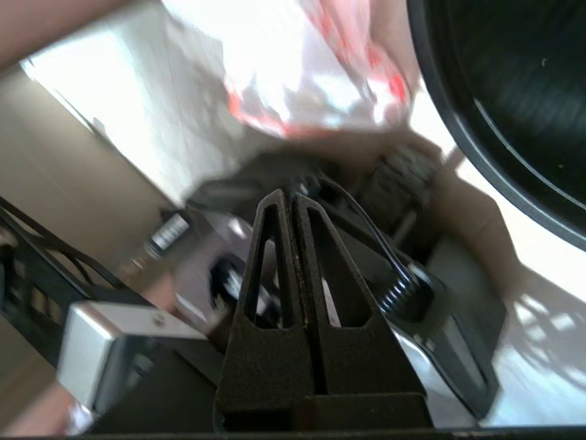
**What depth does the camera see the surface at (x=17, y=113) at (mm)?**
About 1133 mm

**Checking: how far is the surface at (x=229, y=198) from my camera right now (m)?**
About 0.468 m

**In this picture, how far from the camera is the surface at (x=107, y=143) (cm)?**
About 122.3 cm

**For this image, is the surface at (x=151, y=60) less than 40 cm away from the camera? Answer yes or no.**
No

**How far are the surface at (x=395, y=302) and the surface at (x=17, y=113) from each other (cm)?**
About 128.3 cm

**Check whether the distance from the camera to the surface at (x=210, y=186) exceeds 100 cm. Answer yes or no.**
No

